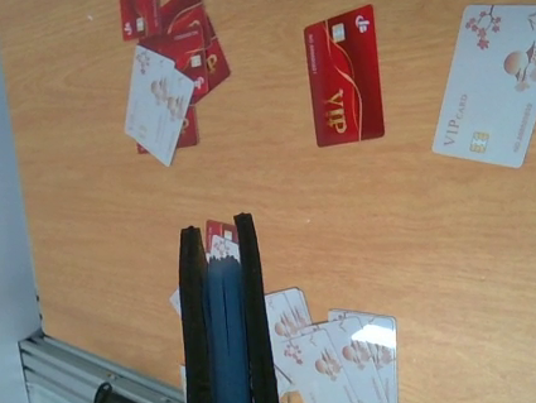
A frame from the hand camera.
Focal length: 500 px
Operator: If the white card at 507,44 were slid straight toward the red card at 339,44, would it move left or right across the image?
[A] right
[B] left
Robot: [B]
Operator: Would nudging the red card at 339,44 leftward in the camera's view give it more room from the white card at 507,44?
[A] yes
[B] no
Robot: [A]
